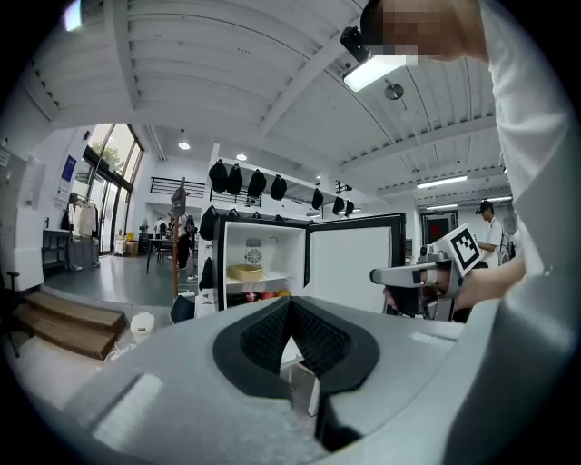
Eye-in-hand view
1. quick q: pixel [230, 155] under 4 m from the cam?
No
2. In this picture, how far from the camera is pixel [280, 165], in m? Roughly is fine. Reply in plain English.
Looks like 5.5 m.
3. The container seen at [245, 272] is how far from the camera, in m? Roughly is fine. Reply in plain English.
Depth: 0.5 m.
